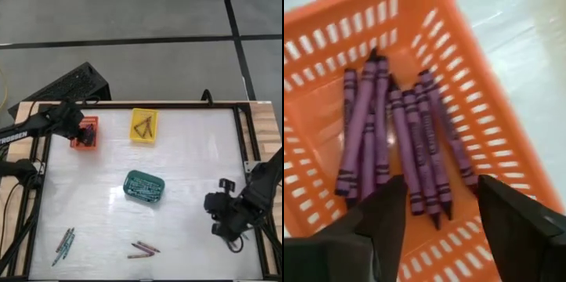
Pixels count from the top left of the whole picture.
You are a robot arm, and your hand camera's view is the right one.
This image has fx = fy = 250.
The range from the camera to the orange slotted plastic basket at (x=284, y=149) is 12.6 cm.
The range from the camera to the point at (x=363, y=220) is 6.6 cm.
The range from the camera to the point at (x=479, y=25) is 19.0 cm.
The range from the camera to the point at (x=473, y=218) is 17.2 cm.
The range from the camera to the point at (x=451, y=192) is 16.4 cm.
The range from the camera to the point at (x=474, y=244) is 16.2 cm.
